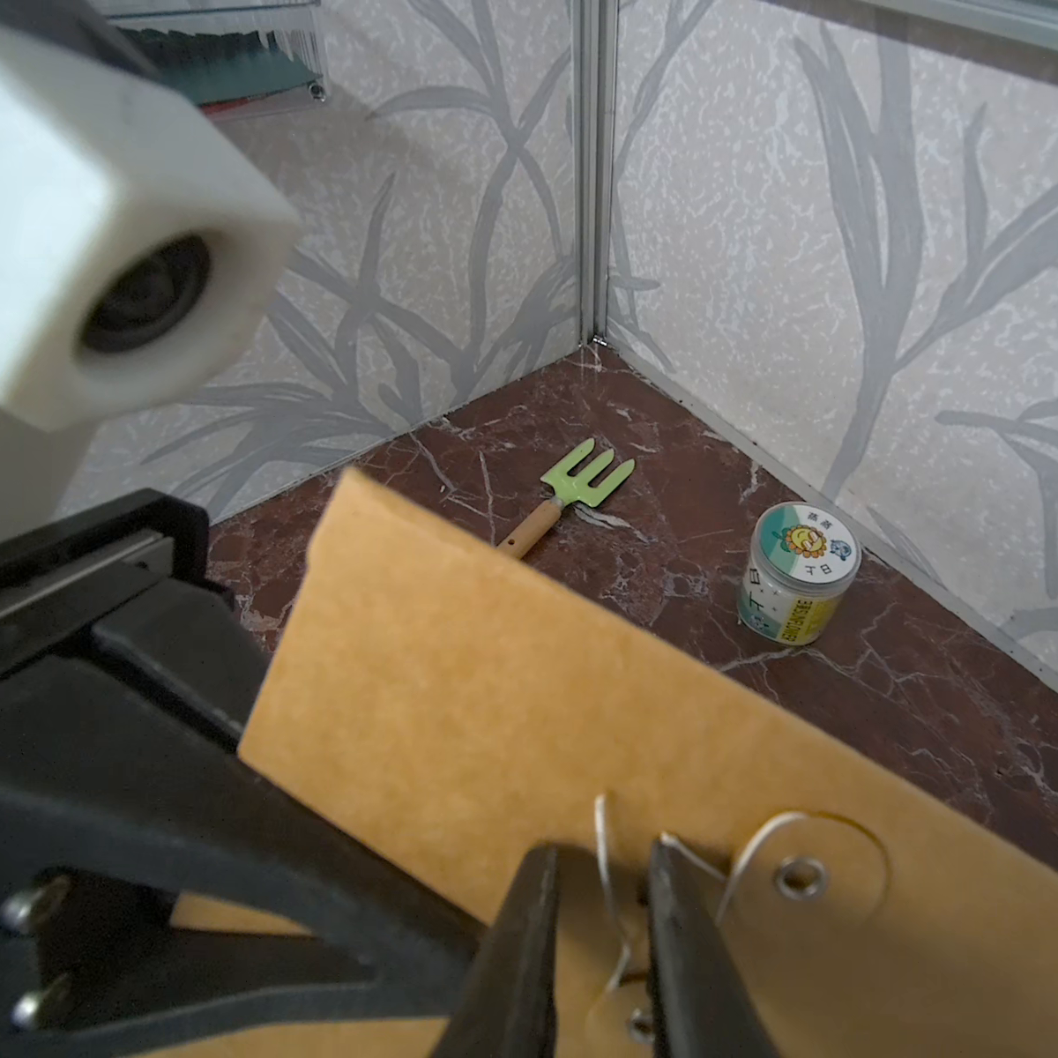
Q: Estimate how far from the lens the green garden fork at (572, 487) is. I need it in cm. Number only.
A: 61.6
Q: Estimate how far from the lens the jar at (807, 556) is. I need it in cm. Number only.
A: 46.8
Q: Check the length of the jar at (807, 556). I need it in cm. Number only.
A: 10.9
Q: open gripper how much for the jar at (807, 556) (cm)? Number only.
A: 7.5
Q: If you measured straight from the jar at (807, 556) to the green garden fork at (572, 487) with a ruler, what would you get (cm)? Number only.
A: 24.9
